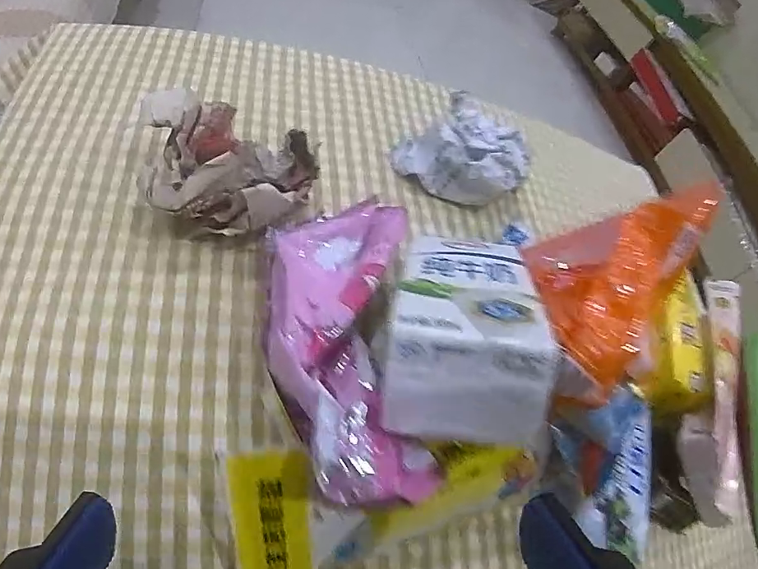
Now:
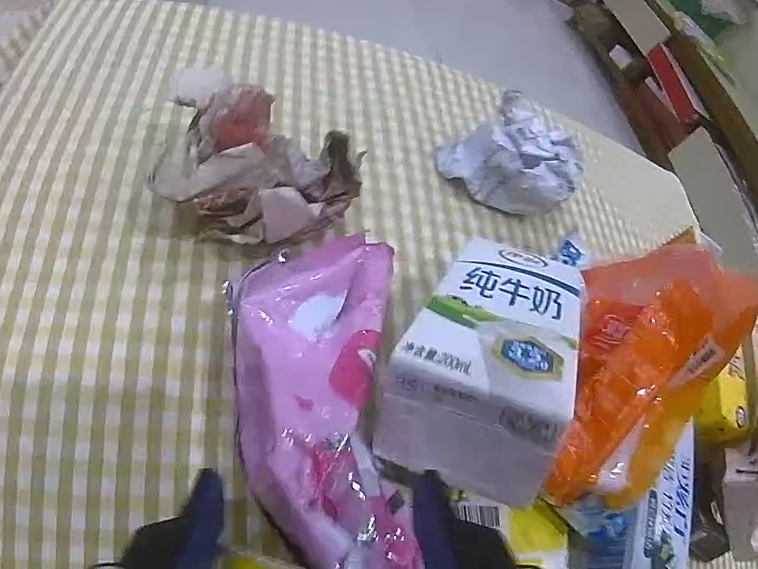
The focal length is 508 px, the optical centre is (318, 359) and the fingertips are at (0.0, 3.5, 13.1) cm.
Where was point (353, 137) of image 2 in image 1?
[320, 142]
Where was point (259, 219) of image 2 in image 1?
[243, 213]
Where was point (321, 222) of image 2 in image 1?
[295, 206]
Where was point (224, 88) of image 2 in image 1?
[193, 107]
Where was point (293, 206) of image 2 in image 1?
[271, 198]
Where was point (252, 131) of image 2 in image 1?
[225, 142]
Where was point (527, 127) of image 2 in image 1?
[473, 124]
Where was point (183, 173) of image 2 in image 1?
[170, 185]
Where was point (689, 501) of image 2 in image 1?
[646, 462]
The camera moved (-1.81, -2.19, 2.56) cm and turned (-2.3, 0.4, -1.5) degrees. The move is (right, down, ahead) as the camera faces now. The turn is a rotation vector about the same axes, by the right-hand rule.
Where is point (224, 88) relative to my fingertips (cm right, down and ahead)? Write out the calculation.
Same point in image 1: (193, 107)
Lens distortion: too large to triangulate
Depth by eye ≈ 17.0 cm
Right of the camera ≈ -3.6 cm
Down from the camera ≈ -10.3 cm
Offset = (right, down, depth) - fingertips = (-3.6, -10.3, 17.0) - (0.0, 3.5, 13.1) = (-3.6, -13.8, 3.9) cm
Between the fingers? no
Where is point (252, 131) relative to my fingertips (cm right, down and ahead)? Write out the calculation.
Same point in image 1: (225, 142)
Lens distortion: too large to triangulate
Depth by eye ≈ 16.8 cm
Right of the camera ≈ -2.4 cm
Down from the camera ≈ -8.2 cm
Offset = (right, down, depth) - fingertips = (-2.4, -8.2, 16.8) - (0.0, 3.5, 13.1) = (-2.4, -11.7, 3.7) cm
Between the fingers? no
